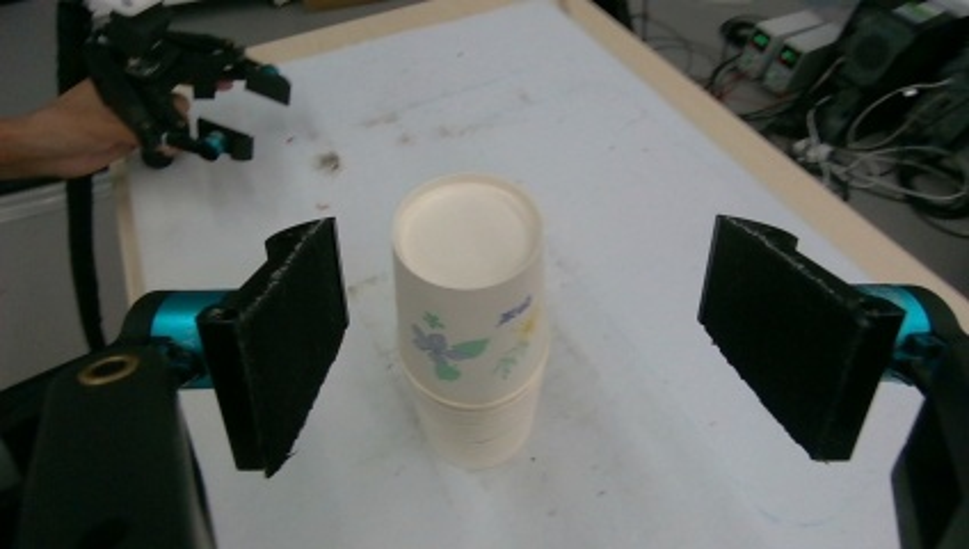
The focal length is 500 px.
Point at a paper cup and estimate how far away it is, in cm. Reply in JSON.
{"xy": [469, 277], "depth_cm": 16.5}
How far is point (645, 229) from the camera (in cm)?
41.2
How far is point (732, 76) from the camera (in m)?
1.658
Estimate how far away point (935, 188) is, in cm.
133.0
